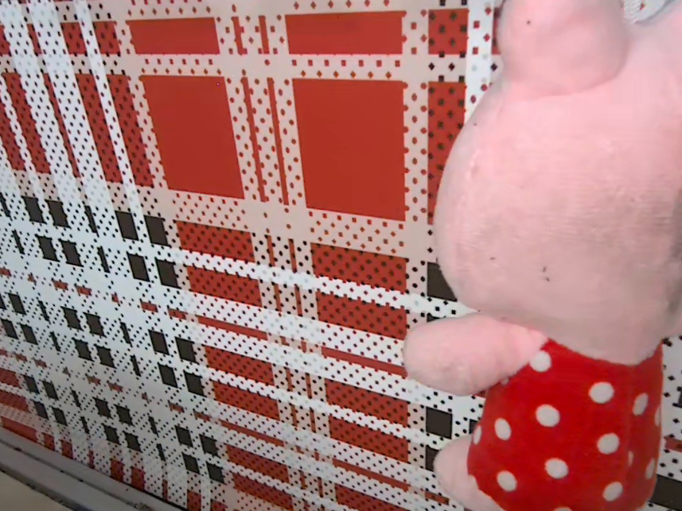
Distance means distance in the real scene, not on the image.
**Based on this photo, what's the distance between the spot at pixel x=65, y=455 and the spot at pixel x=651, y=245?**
approx. 67 centimeters

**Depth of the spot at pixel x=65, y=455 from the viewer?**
approx. 63 centimeters

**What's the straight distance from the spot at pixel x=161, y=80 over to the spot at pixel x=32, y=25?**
approx. 11 centimeters

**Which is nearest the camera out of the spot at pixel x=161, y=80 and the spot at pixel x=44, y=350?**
the spot at pixel x=161, y=80

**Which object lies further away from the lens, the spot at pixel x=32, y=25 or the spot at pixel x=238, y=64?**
the spot at pixel x=32, y=25

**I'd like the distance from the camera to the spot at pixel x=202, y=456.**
approx. 51 centimeters

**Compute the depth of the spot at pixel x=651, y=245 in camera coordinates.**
approx. 16 centimeters

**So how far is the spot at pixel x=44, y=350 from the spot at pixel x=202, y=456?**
approx. 21 centimeters

